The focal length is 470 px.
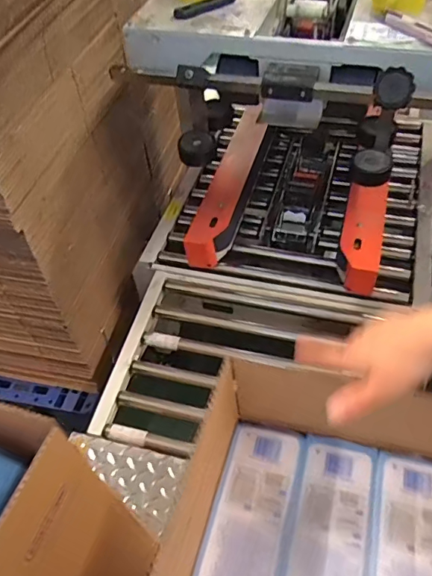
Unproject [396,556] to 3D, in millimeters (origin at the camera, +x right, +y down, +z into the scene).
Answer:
(183, 273, 454)

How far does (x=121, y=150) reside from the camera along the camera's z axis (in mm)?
1351

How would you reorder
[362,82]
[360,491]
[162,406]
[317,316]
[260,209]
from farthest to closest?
[260,209], [317,316], [162,406], [362,82], [360,491]

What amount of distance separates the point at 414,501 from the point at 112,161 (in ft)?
3.656

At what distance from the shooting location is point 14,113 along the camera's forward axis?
2.904ft

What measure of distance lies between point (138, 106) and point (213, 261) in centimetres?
52.9

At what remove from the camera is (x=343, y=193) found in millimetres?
1308

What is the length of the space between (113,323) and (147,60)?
675 millimetres

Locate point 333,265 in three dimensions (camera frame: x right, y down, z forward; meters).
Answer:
(0.283, -0.051, 1.132)

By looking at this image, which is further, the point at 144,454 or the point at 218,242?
the point at 218,242

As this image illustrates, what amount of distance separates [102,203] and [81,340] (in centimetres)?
36.2

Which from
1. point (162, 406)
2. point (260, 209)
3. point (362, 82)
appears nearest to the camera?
point (362, 82)

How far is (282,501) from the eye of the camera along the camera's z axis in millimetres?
505

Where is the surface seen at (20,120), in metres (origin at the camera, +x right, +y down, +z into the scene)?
(-0.357, -0.304, 0.909)

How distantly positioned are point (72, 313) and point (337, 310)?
24.85 inches

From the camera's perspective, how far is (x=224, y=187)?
121.1 centimetres

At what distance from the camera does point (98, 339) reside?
1.278m

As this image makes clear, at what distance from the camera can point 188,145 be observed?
95.4 centimetres

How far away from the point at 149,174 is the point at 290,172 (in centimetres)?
42.8

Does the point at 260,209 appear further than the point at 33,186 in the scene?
Yes

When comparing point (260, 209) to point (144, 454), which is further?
point (260, 209)

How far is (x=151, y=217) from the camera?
5.013ft

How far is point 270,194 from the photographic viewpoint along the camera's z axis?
134.9 centimetres
